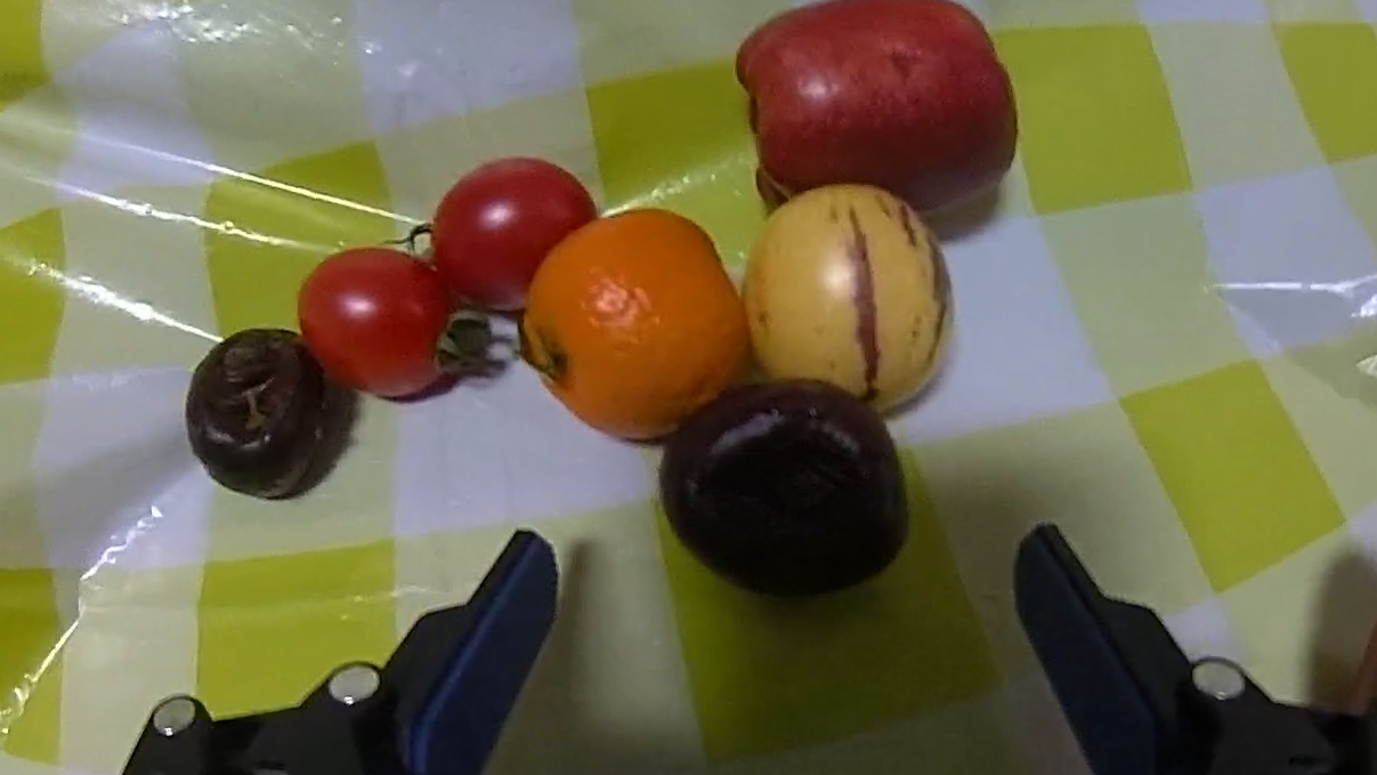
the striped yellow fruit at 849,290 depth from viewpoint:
12 cm
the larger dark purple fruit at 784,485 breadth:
4 cm
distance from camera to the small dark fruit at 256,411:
12 cm
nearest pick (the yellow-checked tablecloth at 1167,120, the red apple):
the red apple
